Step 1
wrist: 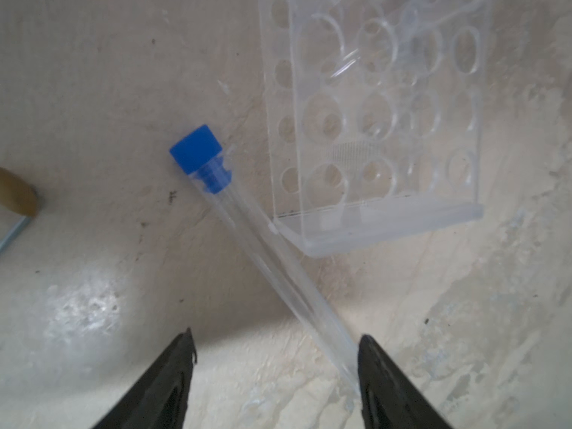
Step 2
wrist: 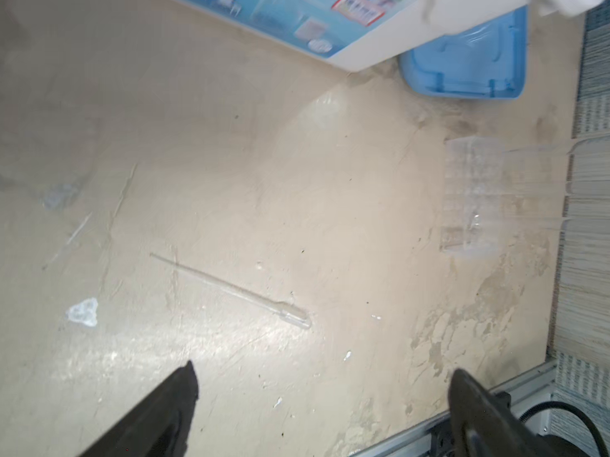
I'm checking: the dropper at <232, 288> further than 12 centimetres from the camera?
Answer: yes
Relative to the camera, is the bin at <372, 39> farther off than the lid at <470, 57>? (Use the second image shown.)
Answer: no
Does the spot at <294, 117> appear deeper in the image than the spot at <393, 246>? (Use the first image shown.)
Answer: no
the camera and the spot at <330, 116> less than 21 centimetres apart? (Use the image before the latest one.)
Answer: yes
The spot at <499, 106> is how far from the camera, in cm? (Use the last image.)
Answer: Roughly 38.7 centimetres from the viewpoint.
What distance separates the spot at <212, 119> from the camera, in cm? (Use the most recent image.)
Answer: I'd say 21.3 centimetres.
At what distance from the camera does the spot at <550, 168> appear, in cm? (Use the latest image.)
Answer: I'd say 48.1 centimetres.
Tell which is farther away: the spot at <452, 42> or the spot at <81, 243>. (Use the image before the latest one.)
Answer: The more distant is the spot at <452, 42>.
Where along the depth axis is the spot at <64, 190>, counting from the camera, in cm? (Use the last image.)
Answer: 17.9 centimetres, roughly.
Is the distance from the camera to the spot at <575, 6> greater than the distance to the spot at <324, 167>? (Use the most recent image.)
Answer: no
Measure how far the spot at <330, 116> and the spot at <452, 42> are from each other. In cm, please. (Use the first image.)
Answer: Roughly 7.6 centimetres in a straight line.
